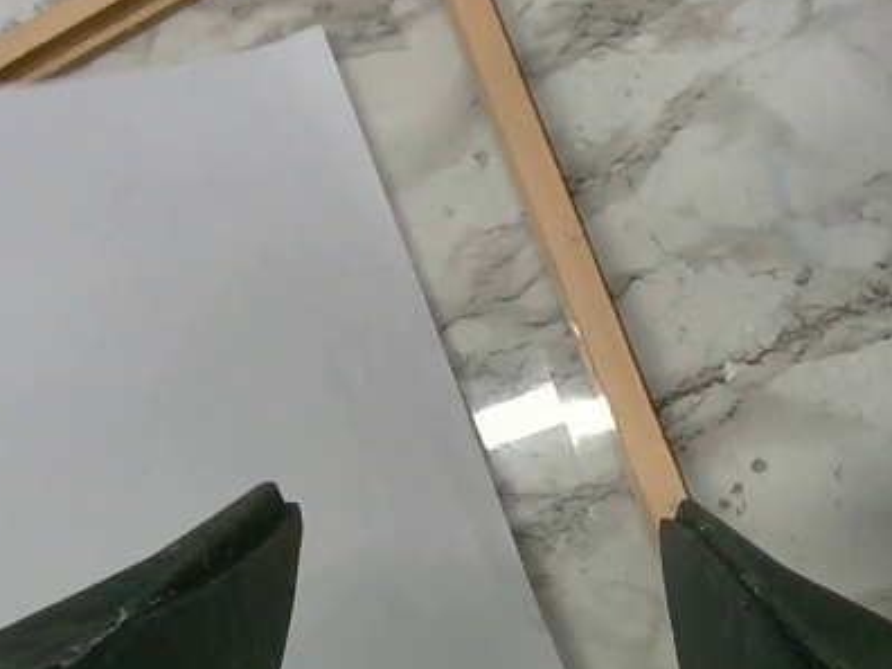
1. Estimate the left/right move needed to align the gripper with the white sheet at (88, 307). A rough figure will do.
188 mm left
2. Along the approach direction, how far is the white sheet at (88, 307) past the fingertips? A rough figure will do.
Approximately 219 mm
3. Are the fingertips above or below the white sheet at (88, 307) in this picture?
Below
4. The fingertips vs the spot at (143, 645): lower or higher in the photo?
Higher
